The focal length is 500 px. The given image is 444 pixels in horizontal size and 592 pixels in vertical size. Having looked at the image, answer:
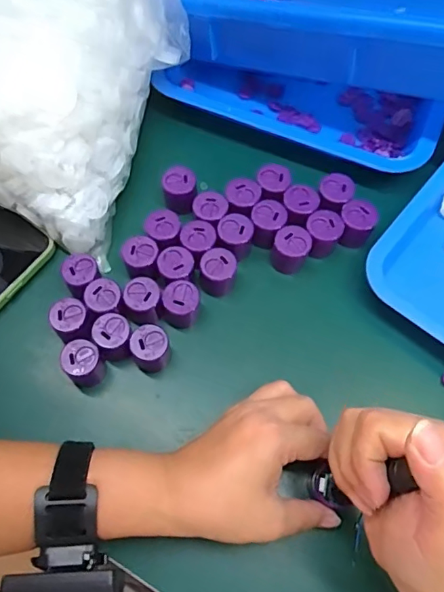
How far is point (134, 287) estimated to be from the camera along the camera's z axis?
0.378 m

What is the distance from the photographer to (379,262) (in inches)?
15.59

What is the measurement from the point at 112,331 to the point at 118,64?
0.672 feet

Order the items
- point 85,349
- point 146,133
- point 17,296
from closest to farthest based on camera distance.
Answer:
point 85,349, point 17,296, point 146,133

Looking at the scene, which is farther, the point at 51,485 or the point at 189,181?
the point at 189,181

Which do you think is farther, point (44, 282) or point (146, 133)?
point (146, 133)

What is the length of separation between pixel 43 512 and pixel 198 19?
0.390 metres

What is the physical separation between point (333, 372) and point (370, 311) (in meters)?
0.059

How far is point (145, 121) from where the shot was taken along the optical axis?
463mm

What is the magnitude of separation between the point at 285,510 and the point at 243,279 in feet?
0.635

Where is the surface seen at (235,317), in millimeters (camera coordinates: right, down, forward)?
(11, 19, 422)

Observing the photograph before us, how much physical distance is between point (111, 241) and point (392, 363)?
0.255 meters

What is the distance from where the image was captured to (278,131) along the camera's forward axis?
47.3 cm

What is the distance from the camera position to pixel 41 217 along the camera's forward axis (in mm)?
410

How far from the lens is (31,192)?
0.383m

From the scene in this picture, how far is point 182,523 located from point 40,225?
0.868ft

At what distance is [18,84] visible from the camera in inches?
14.00

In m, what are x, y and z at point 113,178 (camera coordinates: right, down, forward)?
(-0.091, -0.097, 0.413)

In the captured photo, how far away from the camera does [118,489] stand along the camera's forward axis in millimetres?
286

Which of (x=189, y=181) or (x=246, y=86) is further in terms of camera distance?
(x=246, y=86)

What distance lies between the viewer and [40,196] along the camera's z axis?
0.385 meters

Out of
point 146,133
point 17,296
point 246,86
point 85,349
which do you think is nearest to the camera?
point 85,349

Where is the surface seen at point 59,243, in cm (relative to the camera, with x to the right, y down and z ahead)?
(-13.6, -4.4, 41.0)
